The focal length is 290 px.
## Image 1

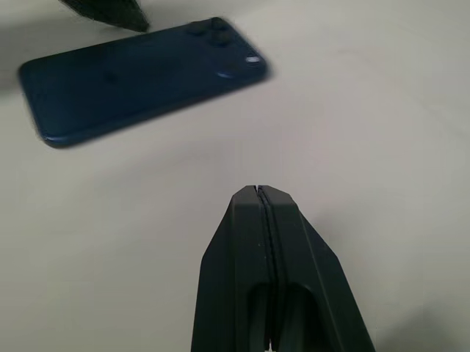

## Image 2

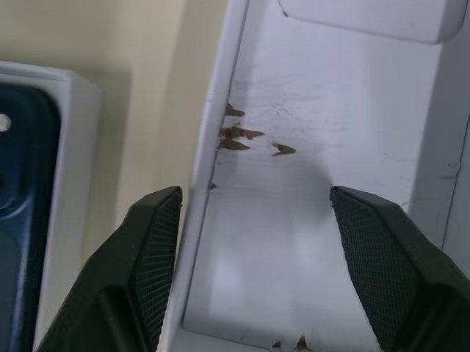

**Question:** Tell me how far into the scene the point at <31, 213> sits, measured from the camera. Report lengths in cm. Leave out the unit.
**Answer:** 8.8

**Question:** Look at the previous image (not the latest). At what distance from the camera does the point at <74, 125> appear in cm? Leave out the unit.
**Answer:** 17.0

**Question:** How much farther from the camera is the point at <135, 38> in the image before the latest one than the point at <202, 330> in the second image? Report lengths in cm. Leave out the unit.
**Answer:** 10.6

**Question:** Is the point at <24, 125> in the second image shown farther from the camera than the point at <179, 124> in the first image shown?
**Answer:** no

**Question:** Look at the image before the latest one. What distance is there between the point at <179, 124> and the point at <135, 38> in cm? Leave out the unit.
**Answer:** 8.4

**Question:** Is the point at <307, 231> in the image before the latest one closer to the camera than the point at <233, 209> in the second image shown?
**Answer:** yes

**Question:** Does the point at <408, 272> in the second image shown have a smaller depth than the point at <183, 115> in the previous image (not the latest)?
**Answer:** yes

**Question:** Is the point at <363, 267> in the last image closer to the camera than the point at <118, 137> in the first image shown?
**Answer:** yes

